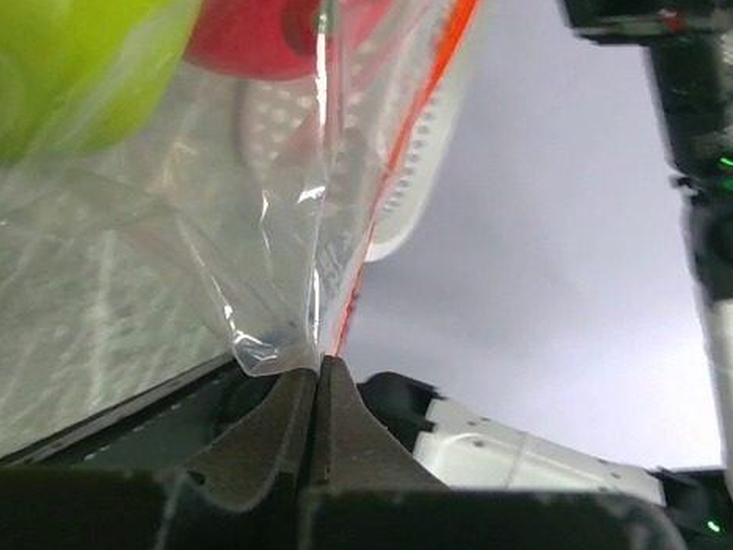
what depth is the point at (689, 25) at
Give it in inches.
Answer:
11.6
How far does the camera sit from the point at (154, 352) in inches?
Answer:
13.2
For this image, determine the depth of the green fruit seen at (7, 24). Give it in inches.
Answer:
4.4
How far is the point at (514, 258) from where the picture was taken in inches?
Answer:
30.9
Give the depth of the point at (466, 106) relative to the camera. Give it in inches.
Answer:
30.5
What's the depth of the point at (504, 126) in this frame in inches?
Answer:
30.2
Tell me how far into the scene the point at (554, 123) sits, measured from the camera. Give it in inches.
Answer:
29.7
